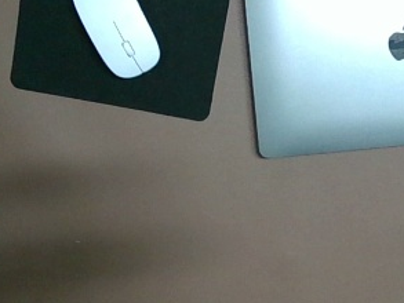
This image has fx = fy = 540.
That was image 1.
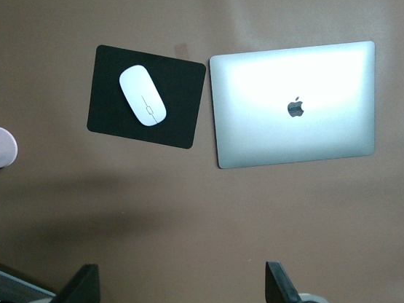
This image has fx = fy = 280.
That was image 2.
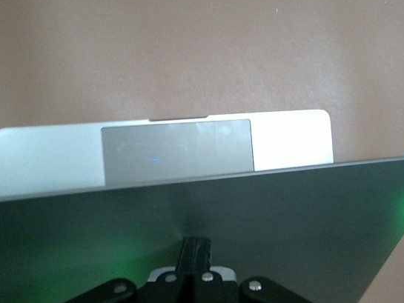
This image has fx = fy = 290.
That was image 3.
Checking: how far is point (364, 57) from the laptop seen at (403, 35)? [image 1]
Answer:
About 1.7 inches.
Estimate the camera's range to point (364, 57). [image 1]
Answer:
20.7 inches, roughly.
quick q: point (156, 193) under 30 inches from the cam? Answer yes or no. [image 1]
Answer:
Yes
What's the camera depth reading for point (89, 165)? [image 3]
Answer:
Its depth is about 9.8 inches.
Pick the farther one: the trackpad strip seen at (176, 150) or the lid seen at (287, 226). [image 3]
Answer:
Looks like the trackpad strip.
